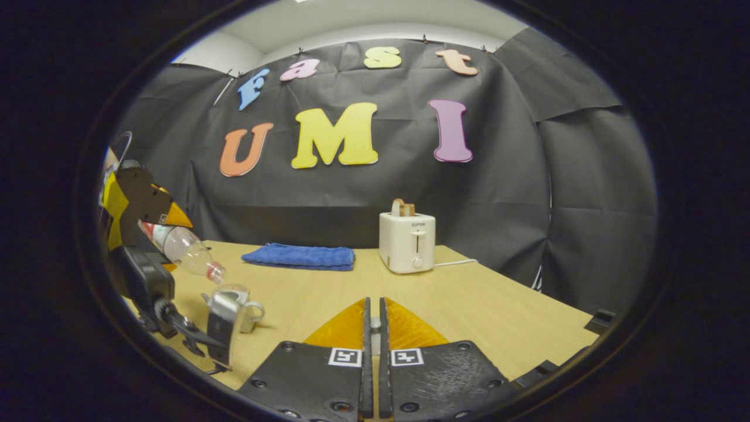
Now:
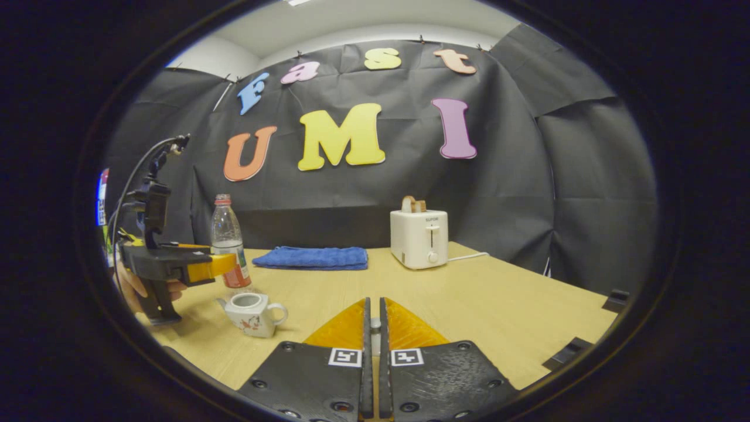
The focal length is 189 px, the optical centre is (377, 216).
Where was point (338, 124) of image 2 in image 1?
[333, 123]
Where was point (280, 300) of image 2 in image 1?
[261, 298]
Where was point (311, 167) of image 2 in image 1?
[304, 165]
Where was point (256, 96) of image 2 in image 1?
[256, 92]
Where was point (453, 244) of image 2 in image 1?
[443, 248]
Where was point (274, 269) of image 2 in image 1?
[262, 266]
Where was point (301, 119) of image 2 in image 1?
[297, 117]
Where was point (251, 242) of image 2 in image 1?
[242, 237]
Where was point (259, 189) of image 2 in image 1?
[253, 185]
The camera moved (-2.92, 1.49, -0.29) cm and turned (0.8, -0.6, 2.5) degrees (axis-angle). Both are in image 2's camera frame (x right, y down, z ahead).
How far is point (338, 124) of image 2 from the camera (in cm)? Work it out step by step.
In image 1: (333, 123)
Lens distortion: too large to triangulate
Estimated depth ≈ 69.8 cm
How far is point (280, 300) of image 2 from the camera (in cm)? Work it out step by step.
In image 1: (261, 298)
Lens distortion: too large to triangulate
Estimated depth ≈ 31.1 cm
